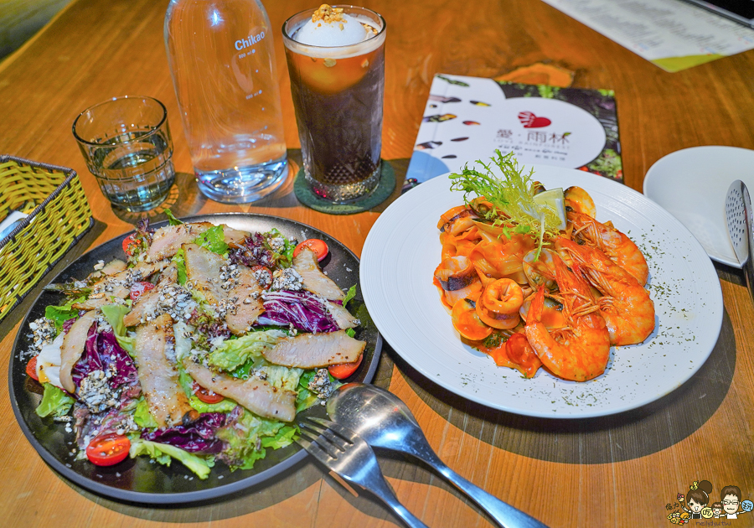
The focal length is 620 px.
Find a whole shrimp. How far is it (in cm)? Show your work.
Position in the image: (574, 338)
Endpoints: (556, 256), (580, 380)
Span in pixels = sqrt((580 - 556)^2 + (380 - 256)^2) = 126 px
Physical span: about 8.6 cm
Depth = focal length * physical span / span in pixels = 620 * 8.6 / 126 = 42.3 cm
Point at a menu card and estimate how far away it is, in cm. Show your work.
Position in the image: (514, 127)
Endpoints: (419, 127), (617, 127)
Span in pixels = 617 - 419 = 198 px
Physical span: about 22.0 cm
Depth = focal length * physical span / span in pixels = 620 * 22.0 / 198 = 68.9 cm
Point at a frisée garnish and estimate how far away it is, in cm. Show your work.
Position in the image: (508, 198)
Endpoints: (464, 167), (559, 234)
Span in pixels = sqrt((559 - 464)^2 + (234 - 167)^2) = 116 px
Physical span: about 9.2 cm
Depth = focal length * physical span / span in pixels = 620 * 9.2 / 116 = 49.2 cm
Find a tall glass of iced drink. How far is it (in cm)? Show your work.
Position in the image: (338, 96)
Endpoints: (333, 7), (344, 202)
Span in pixels = sqrt((344 - 333)^2 + (202 - 7)^2) = 195 px
Physical span: about 16.9 cm
Depth = focal length * physical span / span in pixels = 620 * 16.9 / 195 = 53.7 cm
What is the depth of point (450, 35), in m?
0.878
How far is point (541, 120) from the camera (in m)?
0.702
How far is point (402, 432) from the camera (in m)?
0.405
